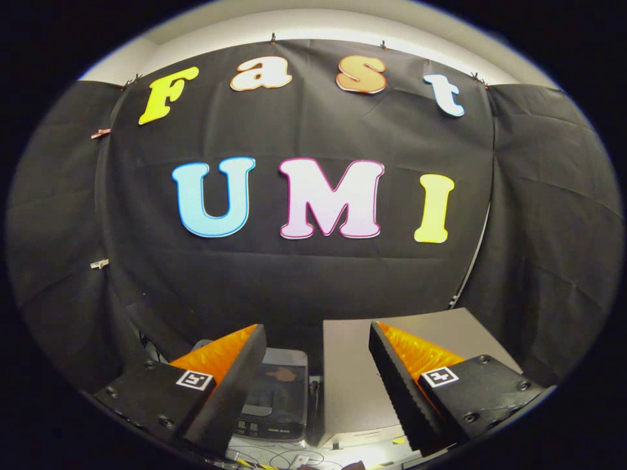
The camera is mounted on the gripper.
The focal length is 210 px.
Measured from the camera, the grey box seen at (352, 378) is 10.4 in away.
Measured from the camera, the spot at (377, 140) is 26.2 in away.
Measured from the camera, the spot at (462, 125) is 24.5 in away.
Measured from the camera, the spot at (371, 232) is 29.3 in away.
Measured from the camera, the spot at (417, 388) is 2.4 in away.
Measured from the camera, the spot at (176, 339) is 32.5 in away.
